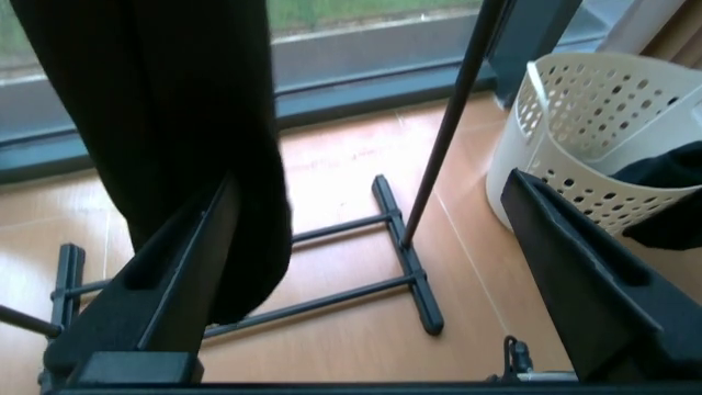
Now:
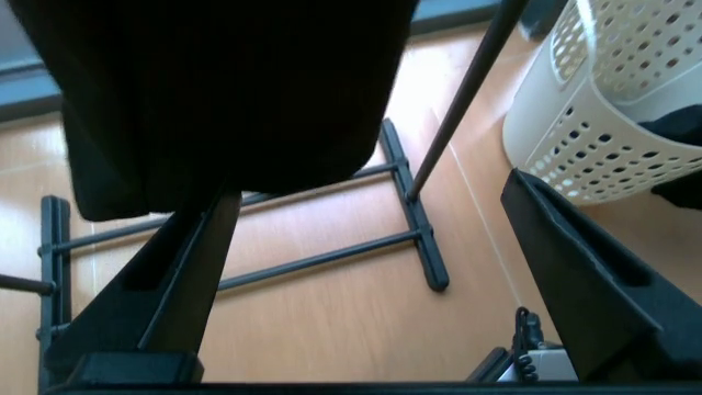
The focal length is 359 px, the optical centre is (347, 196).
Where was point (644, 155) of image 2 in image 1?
[605, 196]
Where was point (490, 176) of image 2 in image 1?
[477, 225]
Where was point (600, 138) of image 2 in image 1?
[565, 183]
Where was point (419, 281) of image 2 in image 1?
[415, 325]
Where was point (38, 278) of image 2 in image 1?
[48, 320]
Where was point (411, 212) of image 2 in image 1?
[405, 258]
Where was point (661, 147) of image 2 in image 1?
[618, 189]
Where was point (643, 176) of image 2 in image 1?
[610, 217]
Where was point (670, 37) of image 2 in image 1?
[618, 104]
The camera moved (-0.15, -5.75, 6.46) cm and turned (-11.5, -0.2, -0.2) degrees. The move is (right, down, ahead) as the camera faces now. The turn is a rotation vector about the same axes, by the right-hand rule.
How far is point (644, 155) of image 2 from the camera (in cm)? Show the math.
Match in image 1: (605, 196)
Lens distortion: small
Without the rotation = (605, 196) rotated by (11.5, 0.2, 0.2) degrees = (612, 124)
Disparity in x = 612 - 644 = -32 px
Pixels from centre = 612 - 347 = 265 px
Depth = (focal length * move right - pixels from centre * move ahead) / disparity = (359 * (-0.15) - 265 * 6.46) / (-32) = (-53.85 - 1711.9) / (-32) = -1765.75 / (-32) = 55.2 cm
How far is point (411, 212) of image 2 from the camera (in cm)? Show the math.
Match in image 1: (405, 258)
Lens distortion: small
Without the rotation = (405, 258) rotated by (11.5, 0.2, 0.2) degrees = (405, 186)
Disparity in y = 186 - 212 = -26 px
Pixels from centre = 186 - 196 = -10 px
Depth = (focal length * move down - pixels from centre * move ahead) / disparity = (359 * (-5.75) - (-10) * 6.46) / (-26) = (-2064.25 - (-64.6)) / (-26) = -1999.65 / (-26) = 76.9 cm
